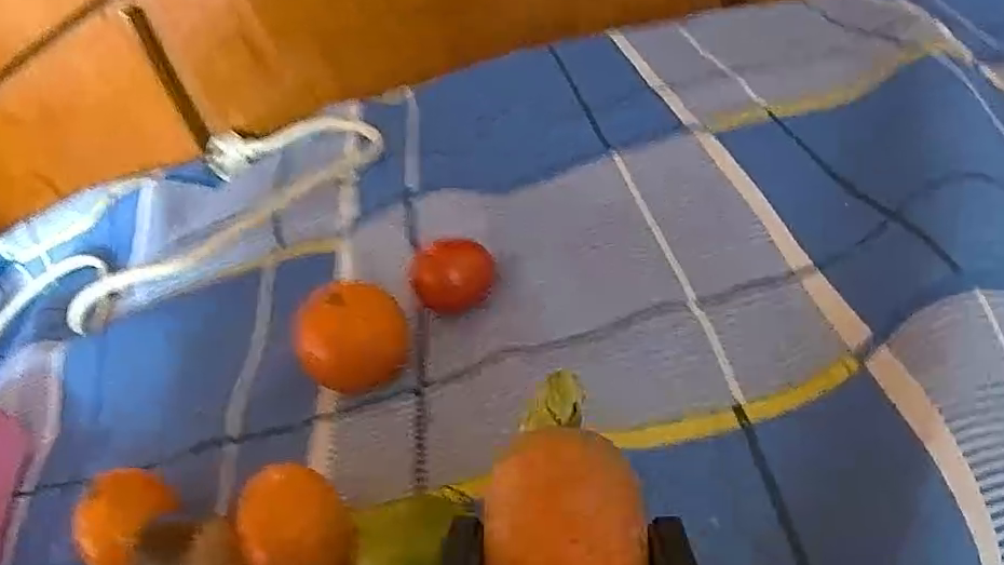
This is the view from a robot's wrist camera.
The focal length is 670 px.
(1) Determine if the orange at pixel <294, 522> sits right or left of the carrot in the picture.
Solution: left
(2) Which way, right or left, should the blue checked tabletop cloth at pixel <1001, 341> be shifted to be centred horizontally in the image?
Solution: left
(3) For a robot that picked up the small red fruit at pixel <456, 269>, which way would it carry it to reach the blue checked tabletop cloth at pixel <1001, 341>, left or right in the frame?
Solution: right
